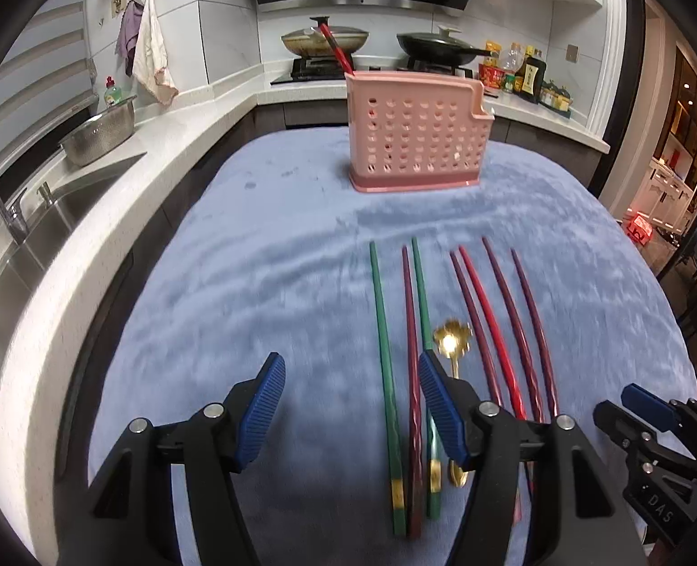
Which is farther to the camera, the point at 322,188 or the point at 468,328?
the point at 322,188

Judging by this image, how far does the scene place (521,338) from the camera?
191mm

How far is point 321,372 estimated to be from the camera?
18.3 cm

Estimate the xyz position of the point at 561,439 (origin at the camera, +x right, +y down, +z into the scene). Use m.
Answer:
(0.061, 0.045, 0.052)

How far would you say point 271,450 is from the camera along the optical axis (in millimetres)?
148

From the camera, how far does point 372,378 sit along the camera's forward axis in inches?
7.14

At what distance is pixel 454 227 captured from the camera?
10.99 inches

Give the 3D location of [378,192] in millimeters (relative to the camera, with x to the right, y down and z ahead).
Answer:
(37, -112, 330)

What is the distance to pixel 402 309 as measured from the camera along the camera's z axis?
21.7 cm

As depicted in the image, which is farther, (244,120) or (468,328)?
(244,120)

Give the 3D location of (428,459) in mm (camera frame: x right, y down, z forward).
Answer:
(50, 111, 144)

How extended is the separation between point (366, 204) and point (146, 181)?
31.5 cm

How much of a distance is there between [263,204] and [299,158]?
0.450 ft

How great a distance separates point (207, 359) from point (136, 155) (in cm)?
48.5

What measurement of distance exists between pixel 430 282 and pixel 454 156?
0.191 metres

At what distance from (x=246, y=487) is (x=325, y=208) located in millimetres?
280

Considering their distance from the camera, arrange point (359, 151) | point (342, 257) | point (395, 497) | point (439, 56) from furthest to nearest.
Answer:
point (439, 56)
point (359, 151)
point (342, 257)
point (395, 497)

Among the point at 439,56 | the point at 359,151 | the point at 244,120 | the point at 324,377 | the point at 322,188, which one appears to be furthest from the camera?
the point at 439,56

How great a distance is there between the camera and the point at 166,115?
0.597 meters

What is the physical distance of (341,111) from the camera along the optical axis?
0.700m

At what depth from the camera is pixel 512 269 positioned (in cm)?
24.2

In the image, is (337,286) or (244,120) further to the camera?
(244,120)

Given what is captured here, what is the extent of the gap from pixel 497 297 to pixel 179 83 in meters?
0.964
